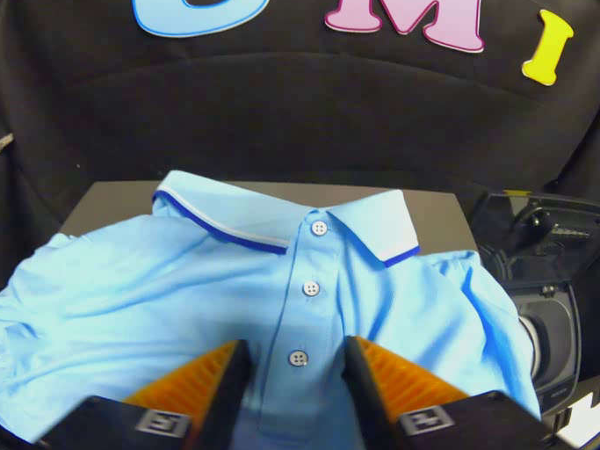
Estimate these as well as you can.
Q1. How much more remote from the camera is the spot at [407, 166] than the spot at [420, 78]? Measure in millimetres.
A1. 217 mm

